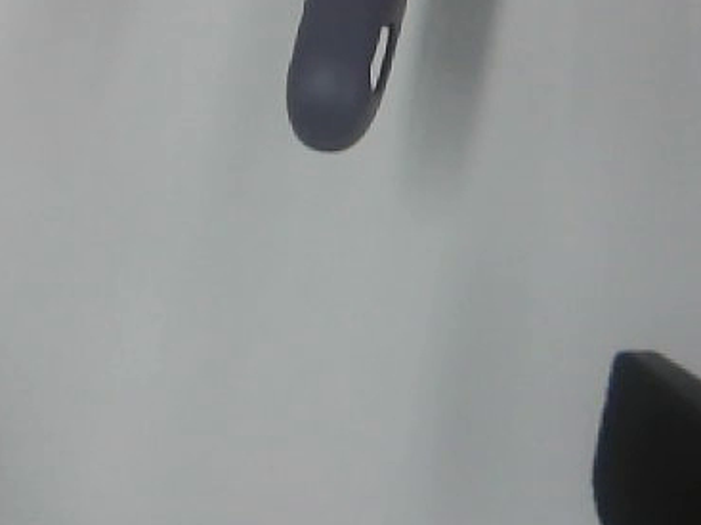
1. Quick check: how far is the spot at (260,159) from the spot at (237,291)? Report lengths in cm.
5.6 centimeters
2. Between the spot at (117,348) and the spot at (384,195), what's the distance? Report lengths in cm.
12.5 centimeters
3. In this picture, how far from the camera is the spot at (117,348)? Report lengths in cm.
38.6 centimeters
